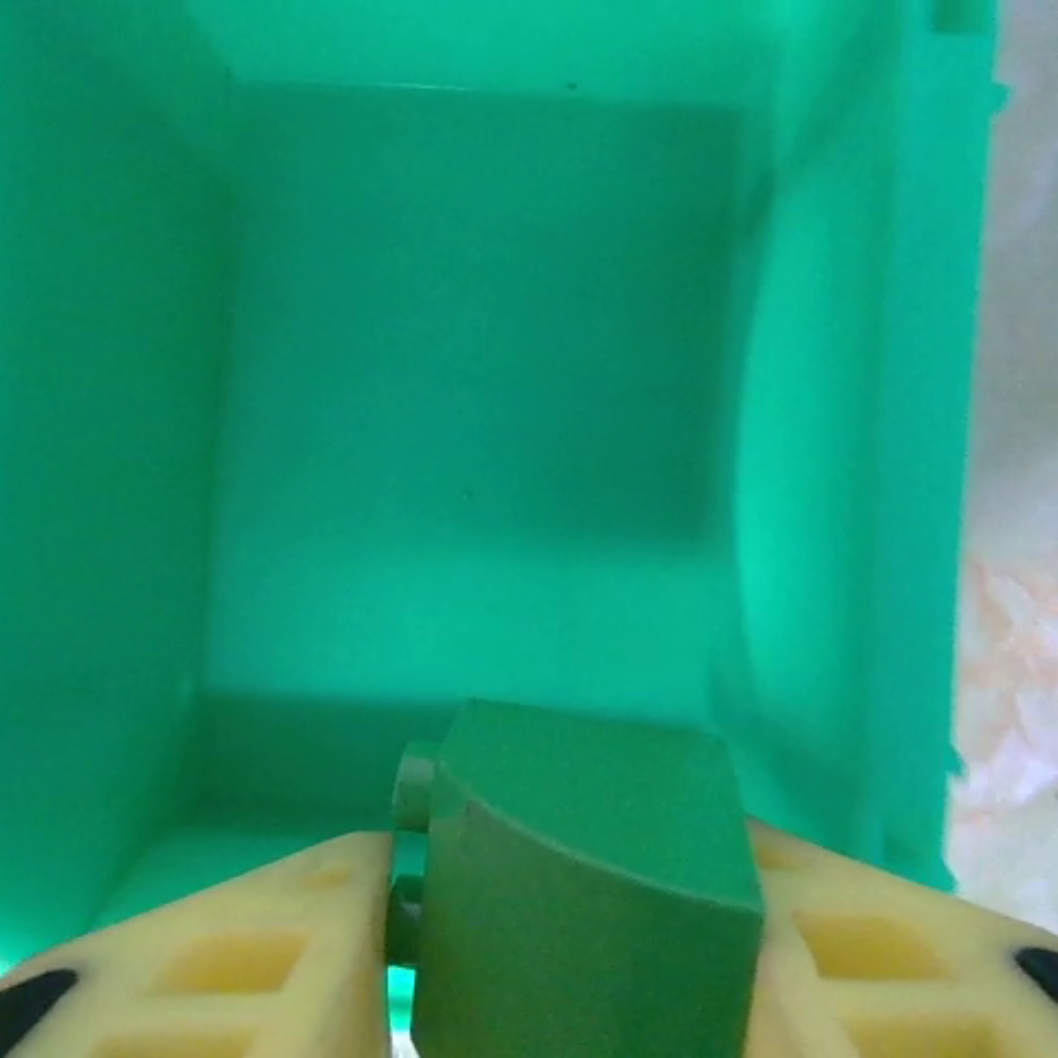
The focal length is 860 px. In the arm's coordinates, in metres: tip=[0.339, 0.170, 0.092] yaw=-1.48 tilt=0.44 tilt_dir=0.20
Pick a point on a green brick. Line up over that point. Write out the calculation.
Green brick: pixel (578, 862)
Spot straight below the gripper: (542, 866)
Gap right in the image ≈ 0.004 m
Gap up in the image ≈ 0.010 m
Image right, in the arm's axes = (cos(yaw), sin(yaw)) = (cos(-1.48), sin(-1.48)) = (0.091, -0.996)
Image up, in the arm's axes = (-sin(yaw), cos(yaw)) = (0.996, 0.091)
Move = gap right × image right + gap up × image up = 0.004 × (0.091, -0.996) + 0.010 × (0.996, 0.091) = (0.010, -0.003) m
Goal = tip + move = (0.339, 0.170) + (0.010, -0.003) = (0.349, 0.167) m
Length of the move = √(0.010² + (-0.003)²) = 0.010 m
Lined up already (within 0.02 m)? 0.010 < 0.02, so yes
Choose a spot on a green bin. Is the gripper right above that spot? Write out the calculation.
Green bin: pixel (58, 441)
Spot straight below the gripper: (542, 866)
Gap right in the image ≈ -0.063 m
Gap up in the image ≈ 0.050 m
Image right, in the arm's axes = (cos(yaw), sin(yaw)) = (cos(-1.48), sin(-1.48)) = (0.091, -0.996)
Image up, in the arm's axes = (-sin(yaw), cos(yaw)) = (0.996, 0.091)
Move = gap right × image right + gap up × image up = -0.063 × (0.091, -0.996) + 0.050 × (0.996, 0.091) = (0.044, 0.067) m
Goal = tip + move = (0.339, 0.170) + (0.044, 0.067) = (0.383, 0.237) m
Length of the move = √(0.044² + 0.067²) = 0.080 m
Lined up (within 0.02 m)? 0.080 ≥ 0.02, so no
